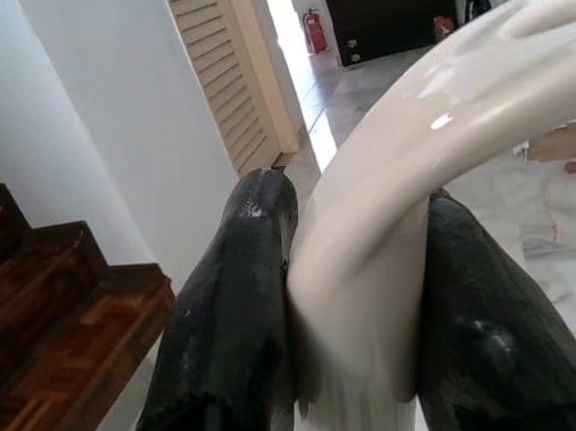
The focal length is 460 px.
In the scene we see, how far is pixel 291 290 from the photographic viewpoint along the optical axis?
62mm

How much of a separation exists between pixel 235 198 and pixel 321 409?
3.7cm

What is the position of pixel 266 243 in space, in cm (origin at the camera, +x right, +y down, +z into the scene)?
(-0.3, 0.4, 6.4)

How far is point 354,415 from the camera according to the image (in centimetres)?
7.0

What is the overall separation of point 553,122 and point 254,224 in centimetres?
4.3

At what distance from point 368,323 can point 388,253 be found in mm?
10

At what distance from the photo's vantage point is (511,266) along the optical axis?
0.206 ft

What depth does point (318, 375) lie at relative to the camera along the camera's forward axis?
66 millimetres

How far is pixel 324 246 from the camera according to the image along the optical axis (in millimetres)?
59

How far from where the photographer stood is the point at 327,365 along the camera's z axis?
6.5cm

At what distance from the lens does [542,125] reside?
0.201 feet

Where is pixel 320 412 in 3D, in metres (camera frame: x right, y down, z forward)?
(0.005, 0.029, 0.070)

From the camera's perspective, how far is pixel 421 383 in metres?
0.070

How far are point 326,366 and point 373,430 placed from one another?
0.017 metres

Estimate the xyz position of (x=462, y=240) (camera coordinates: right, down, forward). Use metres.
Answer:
(0.025, 0.004, 0.066)

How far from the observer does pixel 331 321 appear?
6.1 cm

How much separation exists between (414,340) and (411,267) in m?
0.012
